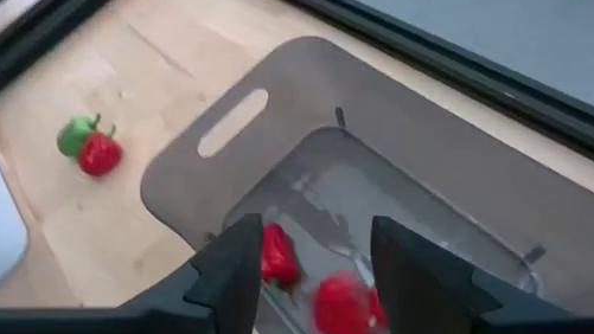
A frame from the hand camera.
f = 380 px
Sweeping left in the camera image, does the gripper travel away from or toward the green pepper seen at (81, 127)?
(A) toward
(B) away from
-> (A)
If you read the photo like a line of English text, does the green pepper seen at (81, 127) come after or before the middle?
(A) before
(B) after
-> (A)
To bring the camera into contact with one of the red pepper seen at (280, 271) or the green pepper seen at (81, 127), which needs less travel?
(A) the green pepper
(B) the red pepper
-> (B)
